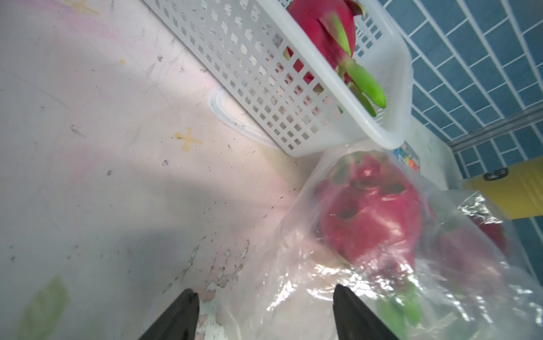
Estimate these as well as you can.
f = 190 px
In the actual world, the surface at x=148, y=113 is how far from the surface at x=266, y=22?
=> roughly 11.7 cm
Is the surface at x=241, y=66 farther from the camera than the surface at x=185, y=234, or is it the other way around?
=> My answer is the surface at x=241, y=66.
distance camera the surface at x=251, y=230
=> Approximately 17.7 cm.
